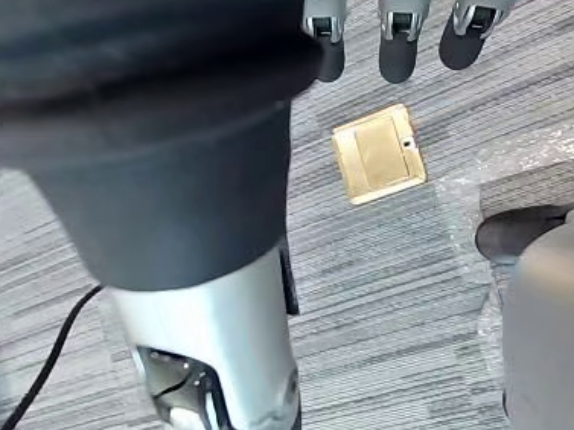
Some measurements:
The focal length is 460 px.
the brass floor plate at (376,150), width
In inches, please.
4 inches
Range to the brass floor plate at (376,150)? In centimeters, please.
64 centimeters
